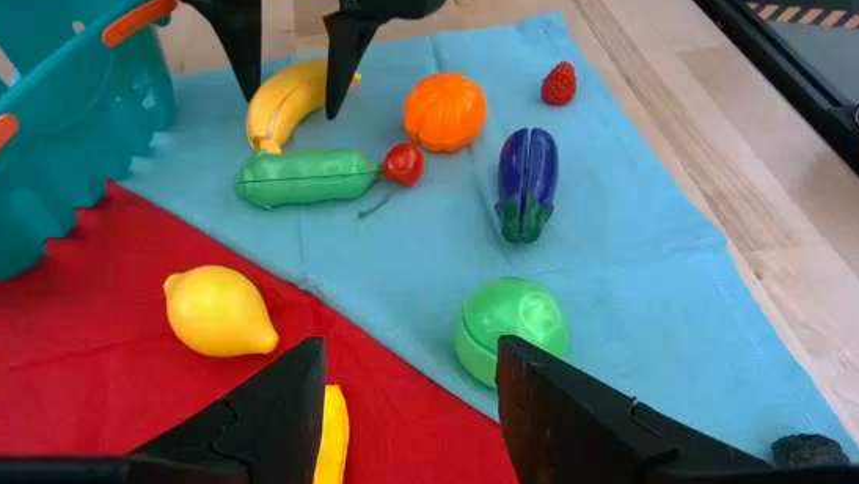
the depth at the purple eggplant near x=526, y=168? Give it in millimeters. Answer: 280 millimeters
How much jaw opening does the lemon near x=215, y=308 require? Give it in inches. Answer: 1.9 inches
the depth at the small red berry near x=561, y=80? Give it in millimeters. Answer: 337 millimeters
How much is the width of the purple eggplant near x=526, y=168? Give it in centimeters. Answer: 3.0 centimeters
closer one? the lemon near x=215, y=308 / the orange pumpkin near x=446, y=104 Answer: The lemon
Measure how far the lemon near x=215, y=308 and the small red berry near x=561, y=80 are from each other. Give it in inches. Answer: 10.5 inches
